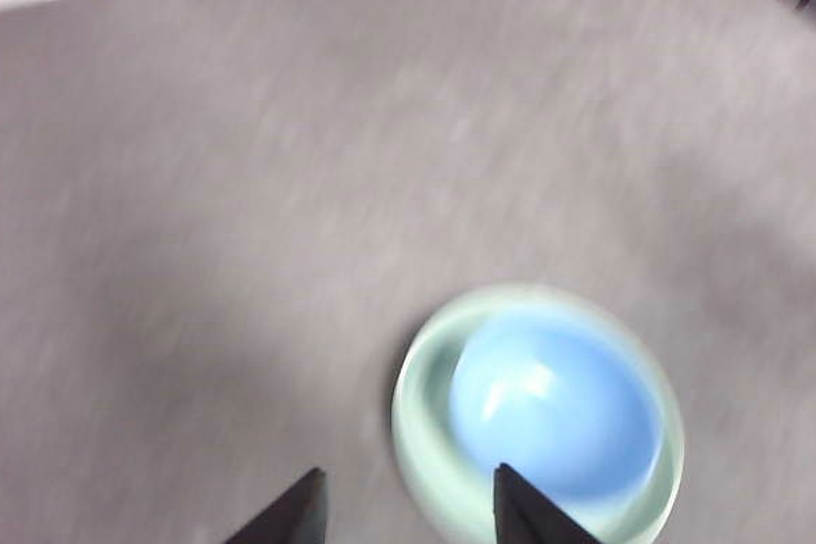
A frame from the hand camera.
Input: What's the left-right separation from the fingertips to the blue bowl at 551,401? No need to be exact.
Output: 10 centimeters to the right
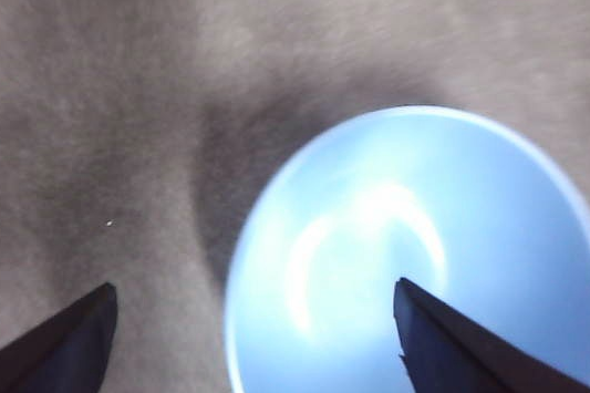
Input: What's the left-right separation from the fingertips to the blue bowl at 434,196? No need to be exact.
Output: 7 centimeters to the right
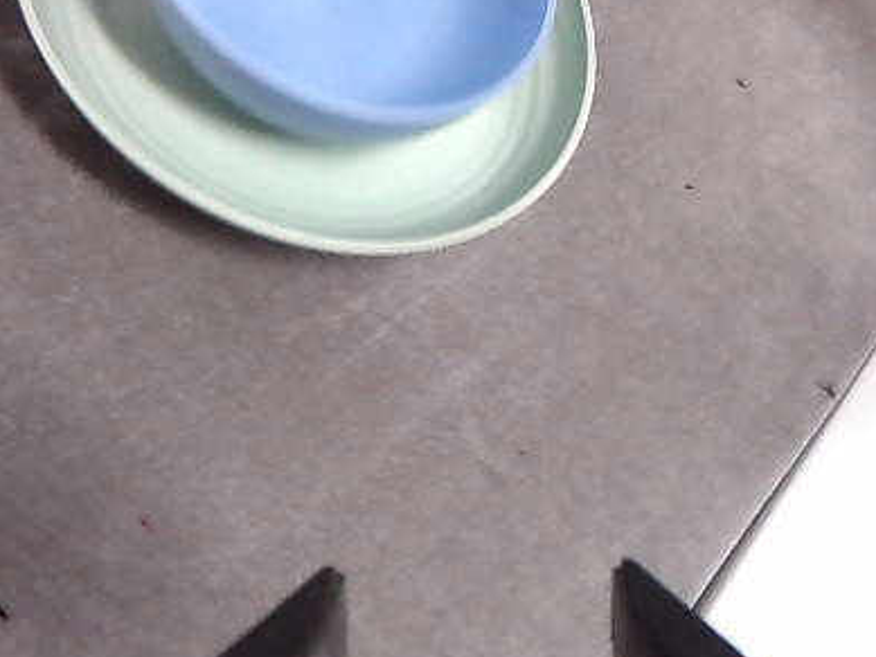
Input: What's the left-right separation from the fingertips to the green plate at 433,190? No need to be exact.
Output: 2 centimeters to the left
